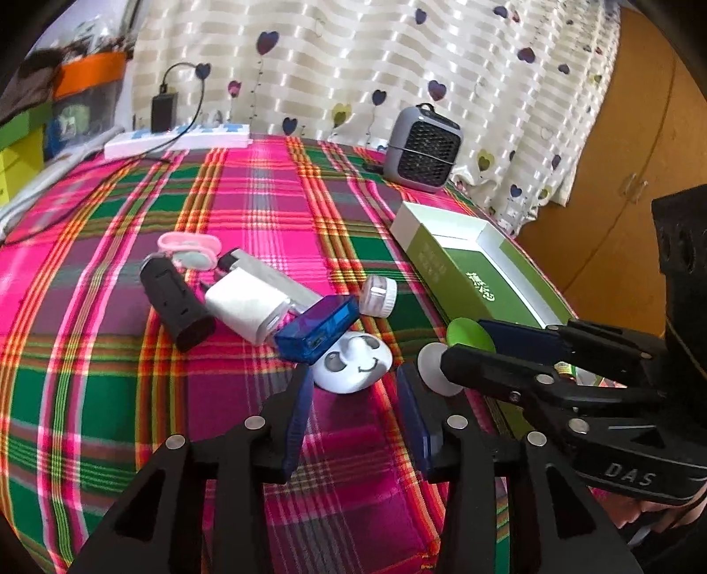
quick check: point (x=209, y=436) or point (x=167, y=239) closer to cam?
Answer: Point (x=209, y=436) and point (x=167, y=239) differ in depth, and the closer of them is point (x=209, y=436).
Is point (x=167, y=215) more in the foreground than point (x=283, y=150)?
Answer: yes
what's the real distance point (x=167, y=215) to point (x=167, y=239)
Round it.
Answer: From point (x=167, y=215) to point (x=167, y=239) it is 6 centimetres.
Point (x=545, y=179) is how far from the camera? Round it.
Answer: The z-distance from the camera to point (x=545, y=179) is 75 centimetres.
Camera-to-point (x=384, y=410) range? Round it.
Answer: The camera is separated from point (x=384, y=410) by 14 centimetres.
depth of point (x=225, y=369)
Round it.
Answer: Point (x=225, y=369) has a depth from the camera of 13 centimetres.
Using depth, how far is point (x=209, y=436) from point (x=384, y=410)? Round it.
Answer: In the real scene, point (x=209, y=436) and point (x=384, y=410) are separated by 9 centimetres, point to point.
